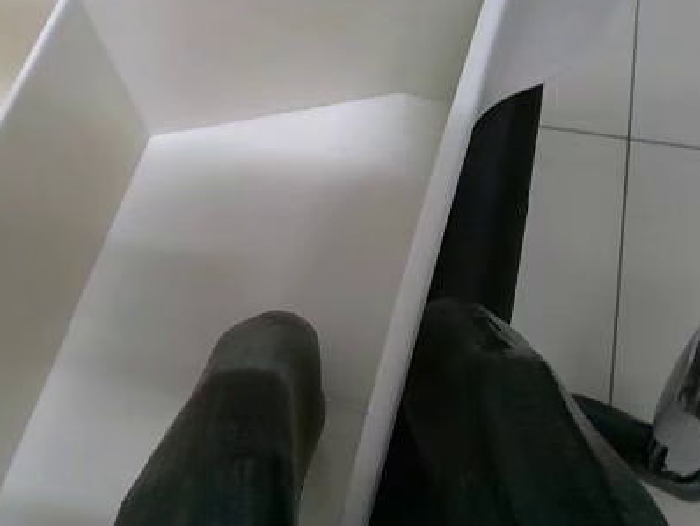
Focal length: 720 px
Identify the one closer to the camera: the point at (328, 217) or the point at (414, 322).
The point at (414, 322)
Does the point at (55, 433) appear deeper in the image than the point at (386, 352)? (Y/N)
Y
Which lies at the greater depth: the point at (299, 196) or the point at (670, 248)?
The point at (670, 248)
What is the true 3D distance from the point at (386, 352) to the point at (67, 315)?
0.07 m
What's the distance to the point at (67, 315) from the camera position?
0.13 m
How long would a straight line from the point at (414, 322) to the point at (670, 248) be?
0.86 m
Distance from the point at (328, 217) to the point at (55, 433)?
0.06 m
